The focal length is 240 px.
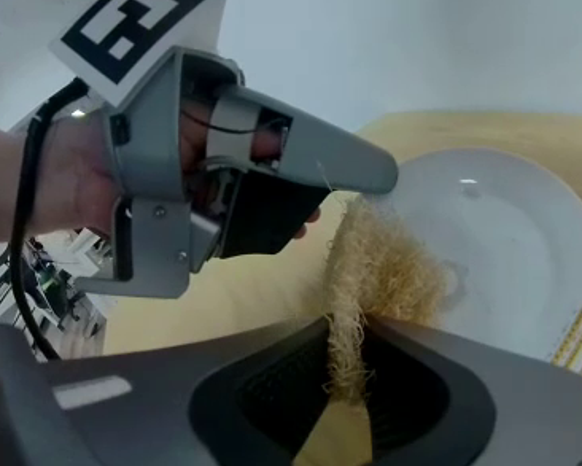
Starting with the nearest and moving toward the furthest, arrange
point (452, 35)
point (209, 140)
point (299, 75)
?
point (209, 140)
point (452, 35)
point (299, 75)

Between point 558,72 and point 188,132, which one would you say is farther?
point 558,72

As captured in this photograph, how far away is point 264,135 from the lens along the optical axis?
0.105 metres

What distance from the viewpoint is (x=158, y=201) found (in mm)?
100

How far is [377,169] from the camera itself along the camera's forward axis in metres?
0.122

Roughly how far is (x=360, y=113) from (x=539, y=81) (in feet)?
1.187

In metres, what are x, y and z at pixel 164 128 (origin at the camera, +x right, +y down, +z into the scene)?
(-0.048, -0.037, 0.082)

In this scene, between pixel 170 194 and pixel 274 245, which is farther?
pixel 274 245

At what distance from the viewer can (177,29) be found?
71 millimetres

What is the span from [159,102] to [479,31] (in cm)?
38.1

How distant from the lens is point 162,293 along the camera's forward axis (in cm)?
11.4

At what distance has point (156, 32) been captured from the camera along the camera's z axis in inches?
2.71

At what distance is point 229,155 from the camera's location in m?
0.105

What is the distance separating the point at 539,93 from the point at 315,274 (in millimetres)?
365

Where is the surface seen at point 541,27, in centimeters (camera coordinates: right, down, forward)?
(28.2, -24.0, 12.0)

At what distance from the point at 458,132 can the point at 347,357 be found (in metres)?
0.308

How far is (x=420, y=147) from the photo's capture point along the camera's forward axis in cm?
26.8

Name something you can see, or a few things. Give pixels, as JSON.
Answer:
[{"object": "marker cube", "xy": [137, 27]}, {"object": "small yellow label", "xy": [571, 336]}]
